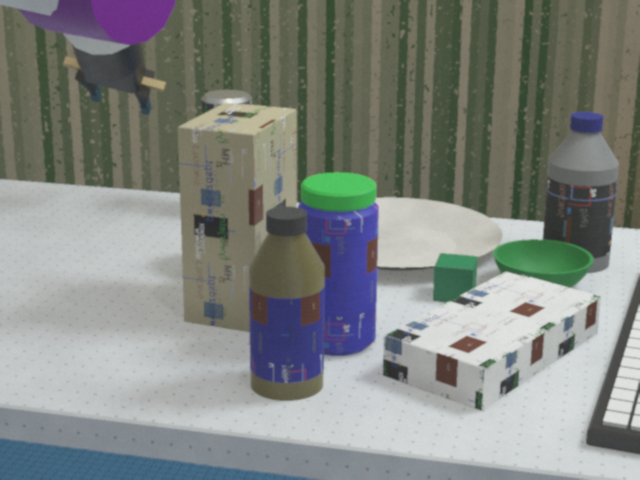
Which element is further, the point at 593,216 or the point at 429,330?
the point at 593,216

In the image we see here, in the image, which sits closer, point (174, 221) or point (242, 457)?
point (242, 457)

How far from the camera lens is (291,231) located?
870 millimetres

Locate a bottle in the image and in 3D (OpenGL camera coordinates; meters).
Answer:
(582, 190), at (0.245, 0.046, -1.124)

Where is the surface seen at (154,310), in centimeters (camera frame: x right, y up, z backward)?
(-14.6, -6.2, -106.1)

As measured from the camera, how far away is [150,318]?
1045 millimetres

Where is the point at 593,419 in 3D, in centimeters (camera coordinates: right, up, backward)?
(19.2, -12.6, -84.7)

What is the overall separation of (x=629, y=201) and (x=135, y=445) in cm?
312.7

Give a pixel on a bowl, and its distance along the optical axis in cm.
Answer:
[544,260], 114.8 cm

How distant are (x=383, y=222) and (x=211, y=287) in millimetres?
308

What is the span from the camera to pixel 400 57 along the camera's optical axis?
3.487 metres

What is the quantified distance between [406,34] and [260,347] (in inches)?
105.37

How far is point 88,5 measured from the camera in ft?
3.315

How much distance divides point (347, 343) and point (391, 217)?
337 millimetres

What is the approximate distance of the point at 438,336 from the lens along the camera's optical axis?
92.8cm

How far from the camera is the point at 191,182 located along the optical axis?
99.1 cm

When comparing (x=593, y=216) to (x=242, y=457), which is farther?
(x=593, y=216)

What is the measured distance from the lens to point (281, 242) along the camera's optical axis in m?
0.873

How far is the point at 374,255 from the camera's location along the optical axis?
3.144 feet
